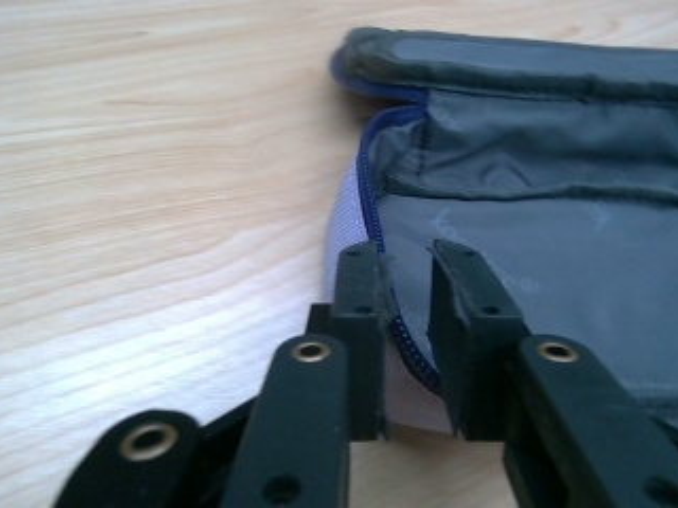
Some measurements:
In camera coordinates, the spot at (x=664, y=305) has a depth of 16 cm.
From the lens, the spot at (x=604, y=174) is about 20 cm away.
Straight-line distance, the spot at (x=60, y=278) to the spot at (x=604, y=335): 19 cm.
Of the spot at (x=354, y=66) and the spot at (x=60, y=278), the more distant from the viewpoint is the spot at (x=354, y=66).
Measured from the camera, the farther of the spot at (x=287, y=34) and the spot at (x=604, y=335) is the spot at (x=287, y=34).
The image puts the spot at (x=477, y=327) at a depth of 8 cm.
